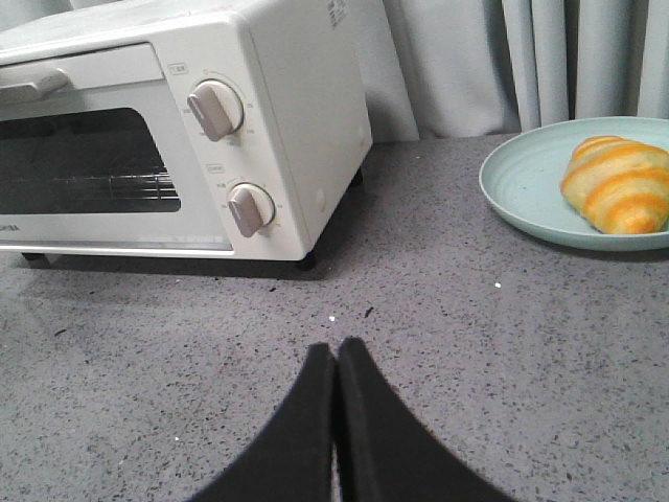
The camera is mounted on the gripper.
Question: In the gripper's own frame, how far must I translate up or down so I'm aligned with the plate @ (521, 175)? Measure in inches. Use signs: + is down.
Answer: 1.6

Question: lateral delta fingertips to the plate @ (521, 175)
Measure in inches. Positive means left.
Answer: -6.9

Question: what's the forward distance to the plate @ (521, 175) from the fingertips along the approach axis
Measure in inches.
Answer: 14.5

